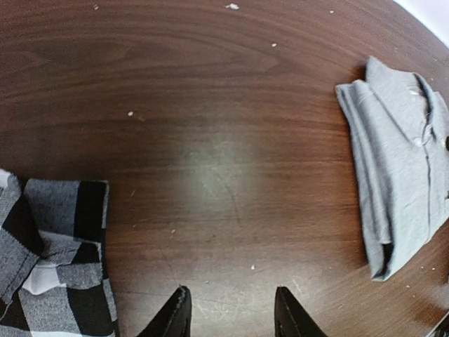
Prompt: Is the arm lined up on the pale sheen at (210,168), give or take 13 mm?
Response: no

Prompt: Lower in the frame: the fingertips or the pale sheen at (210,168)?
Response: the fingertips

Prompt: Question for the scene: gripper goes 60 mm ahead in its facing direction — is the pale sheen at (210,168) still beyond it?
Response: yes

